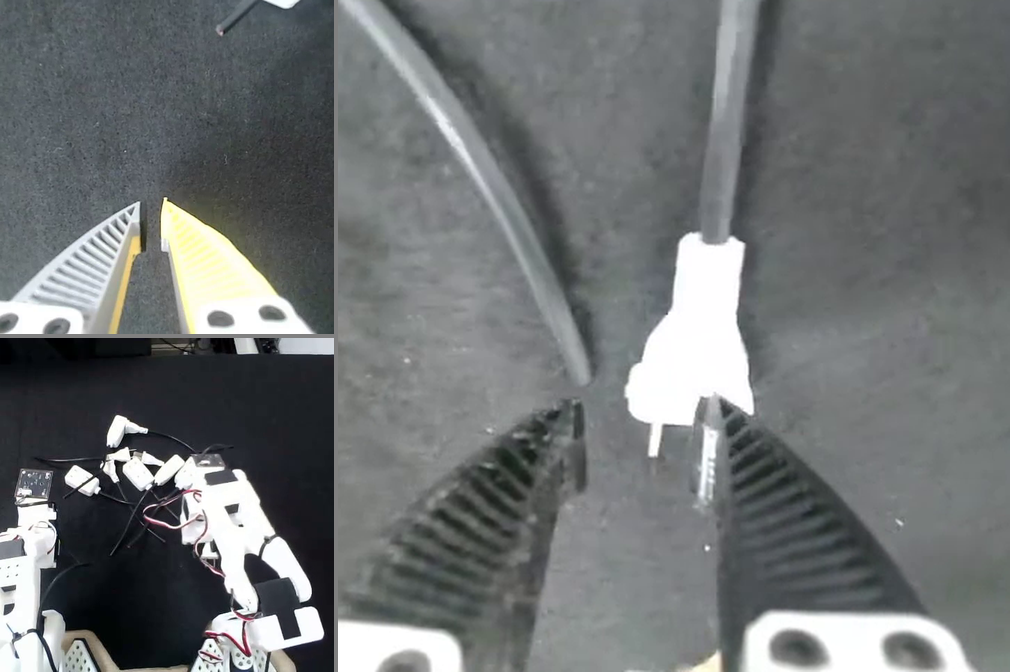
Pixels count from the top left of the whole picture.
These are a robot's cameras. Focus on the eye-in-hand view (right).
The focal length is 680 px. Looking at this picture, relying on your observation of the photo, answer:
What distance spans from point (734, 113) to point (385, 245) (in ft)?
0.22

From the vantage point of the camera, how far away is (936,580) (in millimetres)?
185

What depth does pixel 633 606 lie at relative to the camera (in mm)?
190

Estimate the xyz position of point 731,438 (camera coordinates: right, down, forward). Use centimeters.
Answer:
(1.0, 1.7, 11.4)

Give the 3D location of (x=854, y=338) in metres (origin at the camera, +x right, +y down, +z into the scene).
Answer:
(0.036, 0.000, 0.138)

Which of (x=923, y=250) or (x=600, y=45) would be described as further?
(x=923, y=250)

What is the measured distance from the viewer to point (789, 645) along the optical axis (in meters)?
0.08

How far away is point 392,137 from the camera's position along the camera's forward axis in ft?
0.37

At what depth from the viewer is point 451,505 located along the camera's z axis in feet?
0.32

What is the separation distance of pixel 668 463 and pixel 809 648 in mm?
82

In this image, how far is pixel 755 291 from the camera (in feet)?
0.43

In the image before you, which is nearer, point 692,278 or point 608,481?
point 692,278

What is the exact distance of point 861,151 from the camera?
0.12m

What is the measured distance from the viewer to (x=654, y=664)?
0.684 feet

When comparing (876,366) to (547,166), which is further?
(876,366)

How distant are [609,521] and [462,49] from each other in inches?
4.44

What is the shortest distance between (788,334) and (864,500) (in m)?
0.05
